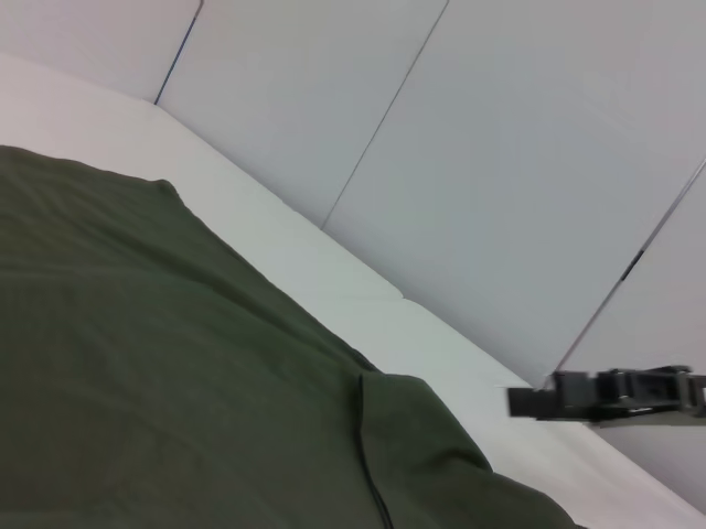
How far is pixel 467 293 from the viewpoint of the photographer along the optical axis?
0.901 meters

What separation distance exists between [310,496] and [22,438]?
5.80 inches

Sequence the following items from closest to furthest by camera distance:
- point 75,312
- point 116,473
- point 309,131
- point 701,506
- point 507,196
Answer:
point 116,473, point 75,312, point 701,506, point 507,196, point 309,131

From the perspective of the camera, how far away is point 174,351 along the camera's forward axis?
0.424 meters

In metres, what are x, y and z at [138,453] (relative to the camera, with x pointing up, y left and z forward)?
(-0.088, 0.099, 0.322)

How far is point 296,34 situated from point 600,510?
0.785 metres

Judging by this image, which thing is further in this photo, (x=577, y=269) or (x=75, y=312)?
(x=577, y=269)

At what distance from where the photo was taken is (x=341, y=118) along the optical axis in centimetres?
99.7

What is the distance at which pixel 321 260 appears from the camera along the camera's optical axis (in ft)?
2.705

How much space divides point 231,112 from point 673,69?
2.102ft

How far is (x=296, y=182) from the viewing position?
3.387 ft

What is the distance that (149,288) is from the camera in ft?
1.597

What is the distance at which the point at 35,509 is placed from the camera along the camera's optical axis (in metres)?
0.263

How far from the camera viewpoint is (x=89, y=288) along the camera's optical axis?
1.451ft

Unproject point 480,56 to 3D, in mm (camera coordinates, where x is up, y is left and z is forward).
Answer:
(283, -179, 898)

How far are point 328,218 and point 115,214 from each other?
17.90 inches

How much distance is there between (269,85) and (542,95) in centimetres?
42.3

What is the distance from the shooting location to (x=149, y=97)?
3.715 ft

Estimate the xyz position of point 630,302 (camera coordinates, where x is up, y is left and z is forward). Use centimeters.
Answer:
(-3.9, -33.8, 80.6)

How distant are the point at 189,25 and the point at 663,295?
2.714 ft

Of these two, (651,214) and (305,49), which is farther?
(305,49)

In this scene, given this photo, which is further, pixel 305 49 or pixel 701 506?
pixel 305 49

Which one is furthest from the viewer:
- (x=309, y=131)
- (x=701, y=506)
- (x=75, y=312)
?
(x=309, y=131)
